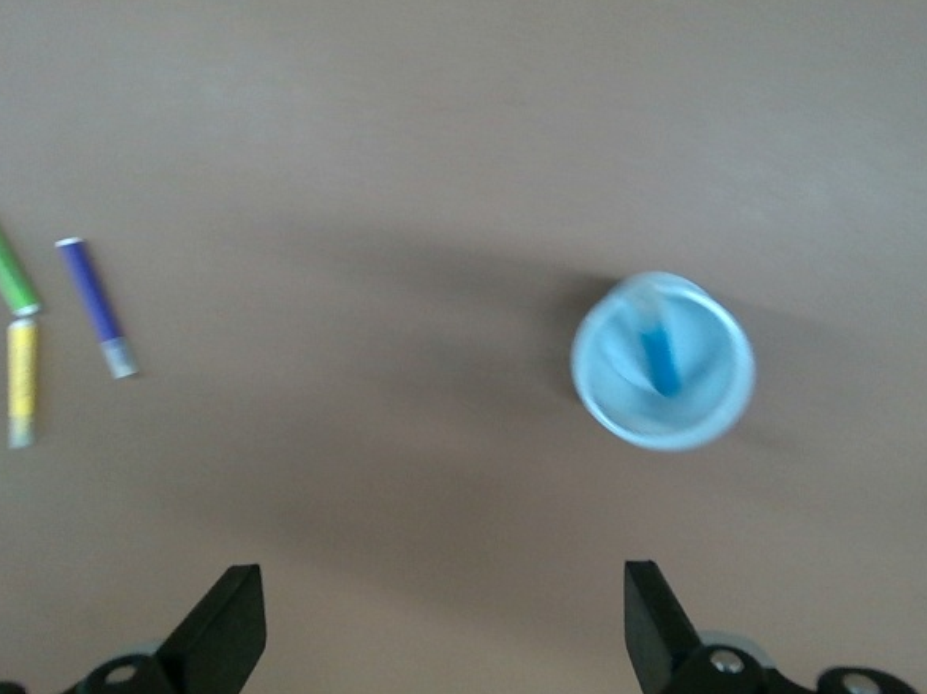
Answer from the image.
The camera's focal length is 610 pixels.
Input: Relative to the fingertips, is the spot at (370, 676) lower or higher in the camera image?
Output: lower
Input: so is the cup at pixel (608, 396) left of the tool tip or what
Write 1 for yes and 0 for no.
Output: 0
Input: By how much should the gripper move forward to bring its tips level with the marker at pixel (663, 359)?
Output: approximately 21.2 centimeters
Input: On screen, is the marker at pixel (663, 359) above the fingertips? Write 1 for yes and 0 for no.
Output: 1
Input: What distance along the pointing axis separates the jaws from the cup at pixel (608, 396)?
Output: approximately 21.3 centimeters
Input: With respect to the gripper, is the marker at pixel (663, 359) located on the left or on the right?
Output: right
